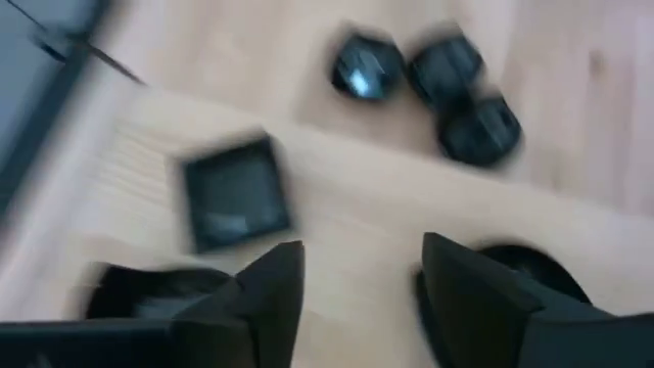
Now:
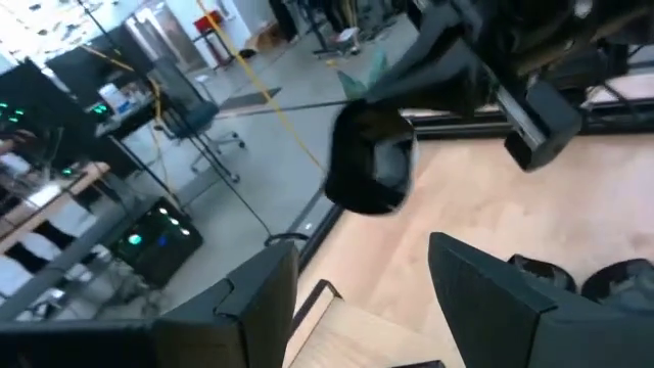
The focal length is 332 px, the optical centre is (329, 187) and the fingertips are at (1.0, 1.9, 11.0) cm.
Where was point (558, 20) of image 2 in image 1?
out of view
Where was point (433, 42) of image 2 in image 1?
out of view
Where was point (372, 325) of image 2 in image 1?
[183, 107]
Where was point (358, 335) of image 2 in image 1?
[165, 122]
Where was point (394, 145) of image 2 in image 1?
out of view
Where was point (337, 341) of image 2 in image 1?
[136, 133]
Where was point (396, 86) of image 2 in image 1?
out of view
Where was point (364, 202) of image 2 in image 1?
out of view
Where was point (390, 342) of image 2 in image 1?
[208, 123]
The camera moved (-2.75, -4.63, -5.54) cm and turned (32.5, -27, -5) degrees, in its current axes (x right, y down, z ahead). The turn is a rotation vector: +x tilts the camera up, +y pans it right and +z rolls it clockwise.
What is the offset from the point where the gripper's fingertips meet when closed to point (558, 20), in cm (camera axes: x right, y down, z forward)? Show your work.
In image 1: out of view, so can't triangulate
Estimated depth: about 18.9 cm
Right of the camera: about 13.2 cm
Down from the camera: about -9.6 cm
From the fingertips = (right, down, depth) - fingertips = (13.2, -9.6, 18.9) - (1.0, 1.9, 11.0) = (12.2, -11.5, 7.9) cm
Between the fingers? no
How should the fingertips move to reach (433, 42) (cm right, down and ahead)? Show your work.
In image 1: out of view, so can't triangulate
Estimated depth: about 22.6 cm
Right of the camera = (x - centre x) * depth / focal length = (433 - 329) * 22.6 / 332 = 7.1 cm
Down from the camera = (y - centre y) * depth / focal length = (42 - 187) * 22.6 / 332 = -9.9 cm
From the fingertips = (right, down, depth) - fingertips = (7.1, -9.9, 22.6) - (1.0, 1.9, 11.0) = (6.1, -11.8, 11.6) cm
Between the fingers? no
